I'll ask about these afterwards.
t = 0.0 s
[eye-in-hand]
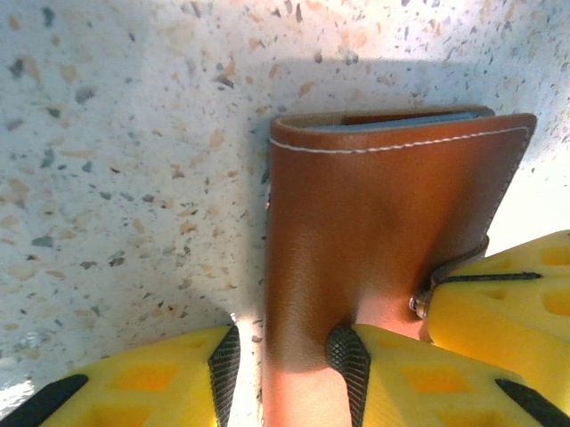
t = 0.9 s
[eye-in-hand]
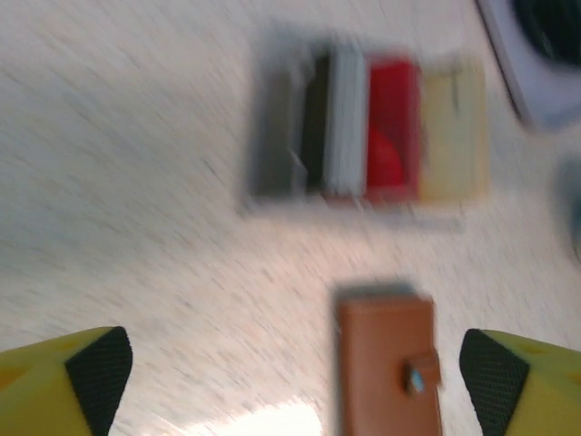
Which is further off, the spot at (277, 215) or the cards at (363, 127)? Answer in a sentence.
The spot at (277, 215) is further.
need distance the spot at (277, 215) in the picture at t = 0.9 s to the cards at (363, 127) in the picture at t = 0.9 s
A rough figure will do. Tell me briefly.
Roughly 3 in in a straight line.
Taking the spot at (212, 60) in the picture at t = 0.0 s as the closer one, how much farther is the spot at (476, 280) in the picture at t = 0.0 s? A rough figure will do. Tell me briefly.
1 in farther.
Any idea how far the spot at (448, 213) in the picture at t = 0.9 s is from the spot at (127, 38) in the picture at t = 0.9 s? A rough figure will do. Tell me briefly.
Around 10 in, point to point.
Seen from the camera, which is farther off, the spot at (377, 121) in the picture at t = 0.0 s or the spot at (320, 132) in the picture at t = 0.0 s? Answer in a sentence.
The spot at (377, 121) in the picture at t = 0.0 s lies farther out.
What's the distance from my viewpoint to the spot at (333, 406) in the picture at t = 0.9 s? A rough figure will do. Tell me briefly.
9 in, roughly.
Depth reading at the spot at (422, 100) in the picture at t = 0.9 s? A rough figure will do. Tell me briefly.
Maybe 8 in.
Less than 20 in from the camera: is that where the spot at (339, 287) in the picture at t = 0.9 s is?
Yes.
